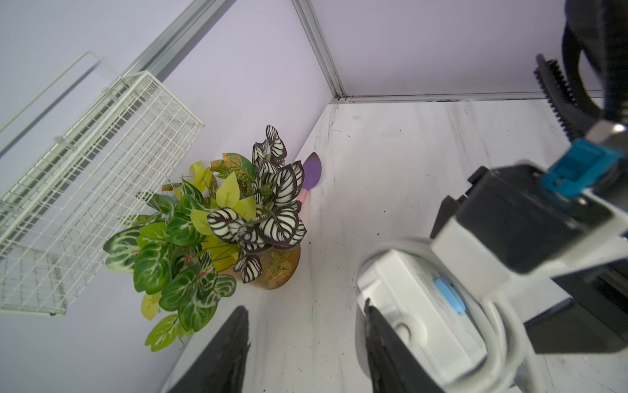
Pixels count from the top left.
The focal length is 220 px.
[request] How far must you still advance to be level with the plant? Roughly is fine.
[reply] 19 cm.
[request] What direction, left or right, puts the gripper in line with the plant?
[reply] Left.
